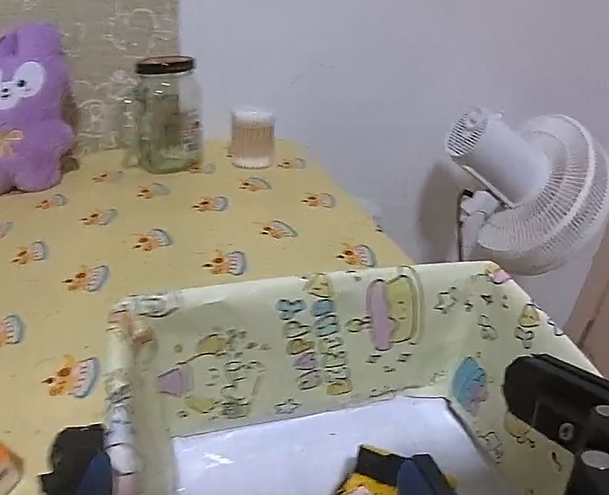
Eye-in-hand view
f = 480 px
Guess how far the spot at x=550, y=27 is from the lens. A rough figure will do.
Answer:
78 cm
how much further is the spot at x=191, y=37 than the spot at x=409, y=329 from the cam
A rough figure will do.
Answer:
37 cm
Let me know the depth of the spot at x=413, y=208. A rough figure will do.
Answer:
89 cm
distance camera the spot at x=387, y=109
A rough figure will do.
Answer:
77 cm
The spot at x=60, y=232 from the spot at x=409, y=329, distance? A rough figure will do.
Answer:
36 cm
Which object, the spot at x=60, y=232 or the spot at x=470, y=190, has more distance to the camera?
Answer:
The spot at x=470, y=190
